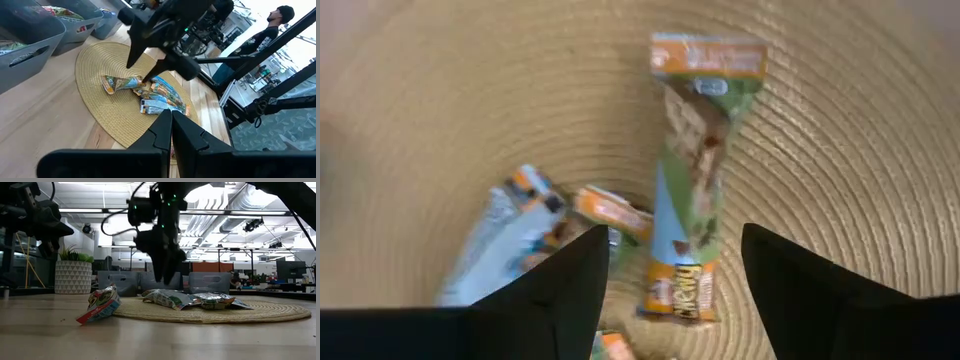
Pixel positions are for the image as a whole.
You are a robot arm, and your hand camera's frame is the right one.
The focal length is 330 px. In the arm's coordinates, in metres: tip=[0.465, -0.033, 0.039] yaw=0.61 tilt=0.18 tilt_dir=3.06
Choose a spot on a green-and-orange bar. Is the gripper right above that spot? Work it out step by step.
Green-and-orange bar: at (690, 175)
Spot straight below the gripper: (677, 207)
Gap right in the image ≈ 0.004 m
Gap up in the image ≈ 0.014 m
Image right, in the arm's axes = (cos(yaw), sin(yaw)) = (cos(0.61), sin(0.61)) = (0.820, 0.573)
Image up, in the arm's axes = (-sin(yaw), cos(yaw)) = (-0.573, 0.820)
Move = gap right · image right + gap up · image up = 0.004 · (0.820, 0.573) + 0.014 · (-0.573, 0.820) = (-0.005, 0.014) m
Target = tip + move = (0.465, -0.033) + (-0.005, 0.014) = (0.460, -0.019) m
Length of the move = √((-0.005)² + 0.014²) = 0.015 m
Lined up (within 0.02 m)? 0.015 < 0.02, so yes
